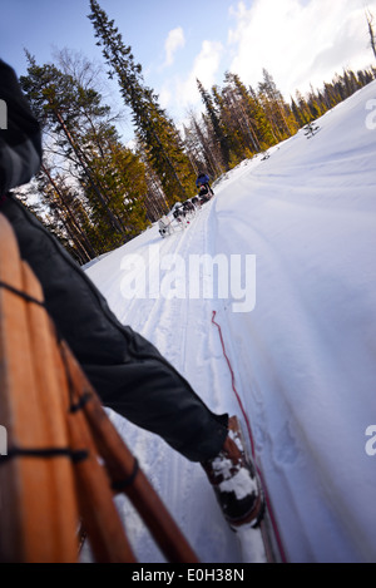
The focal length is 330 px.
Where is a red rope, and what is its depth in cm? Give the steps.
Pixel: (250, 439)
Endpoints: (214, 311), (285, 559)
Size in pixels = √((285 - 214)² + (559 - 311)²) = 258 px
Real size ≈ 90.1 cm
Distance from the camera = focal length · real size / size in pixels = 330 · 90.1 / 258 = 115.2 cm
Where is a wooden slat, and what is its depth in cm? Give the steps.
Pixel: (53, 426)
Endpoints: (28, 266), (68, 559)
Size in pixels = √((68 - 28)² + (559 - 266)²) = 296 px
Real size ≈ 40.3 cm
Distance from the camera = focal length · real size / size in pixels = 330 · 40.3 / 296 = 44.9 cm
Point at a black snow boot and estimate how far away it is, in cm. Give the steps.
Pixel: (236, 483)
Endpoints: (229, 419), (251, 525)
Size in pixels = √((251 - 229)² + (525 - 419)²) = 108 px
Real size ≈ 30.3 cm
Distance from the camera = focal length · real size / size in pixels = 330 · 30.3 / 108 = 92.6 cm
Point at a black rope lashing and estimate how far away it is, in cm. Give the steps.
Pixel: (128, 479)
Endpoints: (115, 490), (138, 463)
Size in pixels = √((138 - 115)² + (490 - 463)²) = 35 px
Real size ≈ 5.9 cm
Distance from the camera = focal length · real size / size in pixels = 330 · 5.9 / 35 = 55.6 cm
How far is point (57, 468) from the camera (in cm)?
42.6
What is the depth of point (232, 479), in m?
0.909
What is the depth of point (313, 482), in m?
0.962
